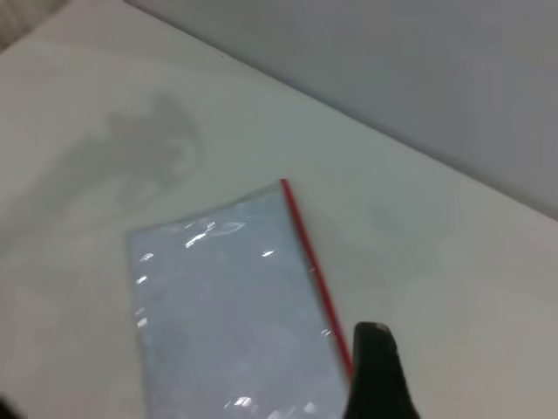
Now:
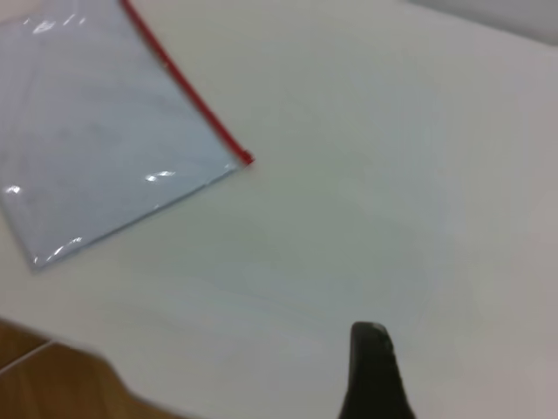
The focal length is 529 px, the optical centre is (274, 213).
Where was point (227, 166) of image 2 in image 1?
out of view
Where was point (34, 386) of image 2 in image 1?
out of view
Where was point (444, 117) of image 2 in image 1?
out of view
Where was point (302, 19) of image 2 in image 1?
[468, 258]
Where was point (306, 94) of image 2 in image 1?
[446, 360]
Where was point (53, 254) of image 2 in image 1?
out of view
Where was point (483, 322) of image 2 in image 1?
out of view
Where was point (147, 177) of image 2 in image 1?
out of view
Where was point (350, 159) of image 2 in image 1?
out of view
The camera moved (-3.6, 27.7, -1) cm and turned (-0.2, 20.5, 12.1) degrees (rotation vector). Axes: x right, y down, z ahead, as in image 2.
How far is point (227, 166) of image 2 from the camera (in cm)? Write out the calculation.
Match in image 1: out of view, so can't triangulate
Depth ~ 56.1 cm
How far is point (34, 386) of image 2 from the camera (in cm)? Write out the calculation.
Match in image 1: out of view, so can't triangulate
Depth ~ 118.3 cm
